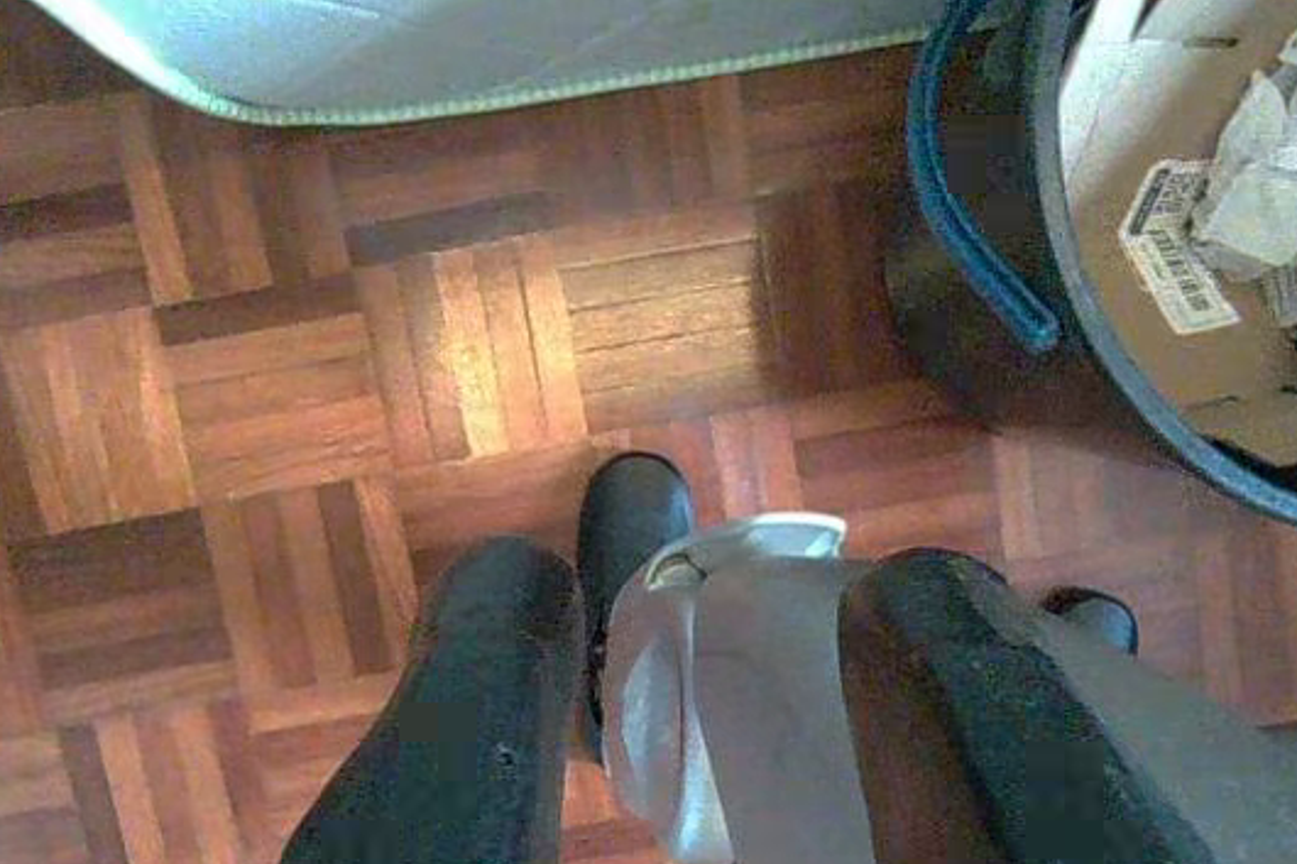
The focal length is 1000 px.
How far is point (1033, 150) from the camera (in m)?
0.333
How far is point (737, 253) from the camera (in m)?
0.616
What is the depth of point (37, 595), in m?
0.635
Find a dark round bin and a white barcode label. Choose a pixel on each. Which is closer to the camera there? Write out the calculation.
Dark round bin: at (1011, 326), depth: about 36.8 cm
White barcode label: at (1180, 282), depth: about 49.4 cm
Compare the depths: 36.8 < 49.4
Answer: dark round bin
